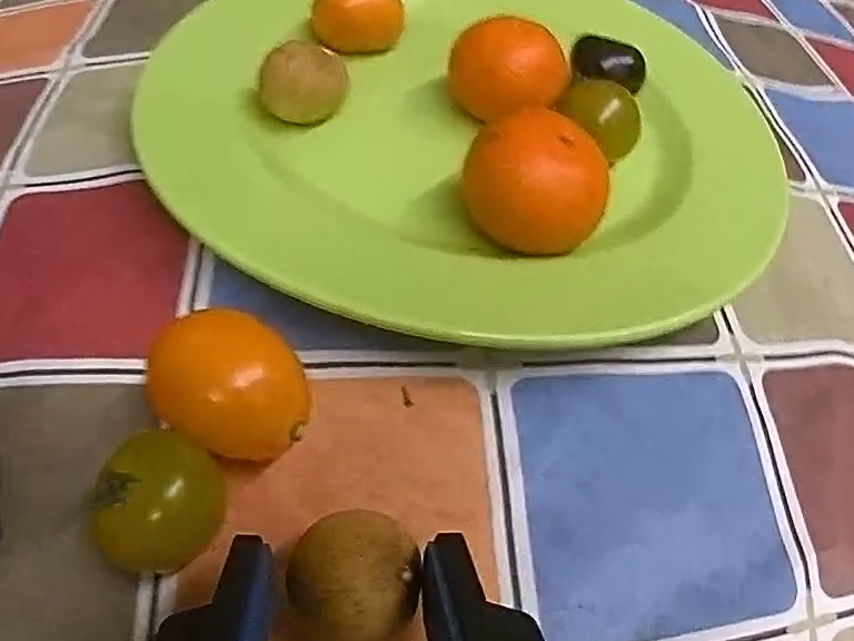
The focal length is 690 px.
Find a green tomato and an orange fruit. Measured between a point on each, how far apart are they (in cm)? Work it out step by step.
Green tomato: pixel (160, 489), depth ≈ 12.4 cm
Orange fruit: pixel (222, 378), depth ≈ 13.6 cm
Offset across the image ≈ 2.3 cm
Depth offset = 13.6 - 12.4 = 1.2 cm
Straight-line distance = sqrt(offset across the image^2 + depth offset^2) = sqrt(2.3^2 + 1.2^2) = 2.6 cm
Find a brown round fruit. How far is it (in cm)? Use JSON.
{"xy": [351, 569], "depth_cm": 11.0}
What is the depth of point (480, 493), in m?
0.15
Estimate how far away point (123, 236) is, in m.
0.19
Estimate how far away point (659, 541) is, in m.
0.14
